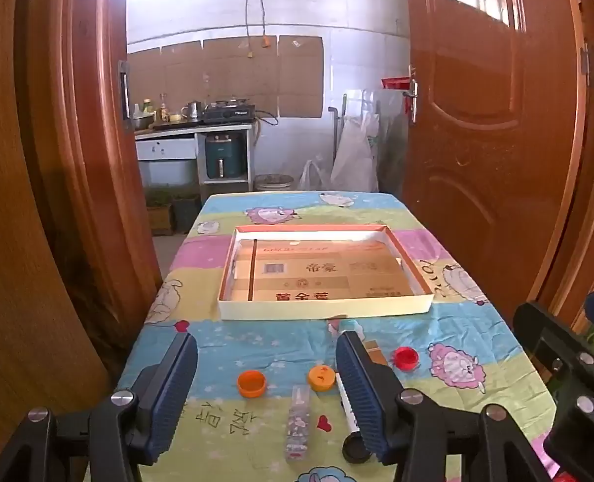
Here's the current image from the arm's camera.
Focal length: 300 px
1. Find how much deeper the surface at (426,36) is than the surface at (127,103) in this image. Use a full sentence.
The extra depth of the surface at (426,36) over the surface at (127,103) is 556 millimetres.
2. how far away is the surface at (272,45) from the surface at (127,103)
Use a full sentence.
The 3D distance between the surface at (127,103) and the surface at (272,45) comes to 2048 millimetres.
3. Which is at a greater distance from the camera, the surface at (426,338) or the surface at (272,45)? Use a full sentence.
Given the surface at (426,338) and the surface at (272,45), the farther one from the lens is the surface at (272,45).
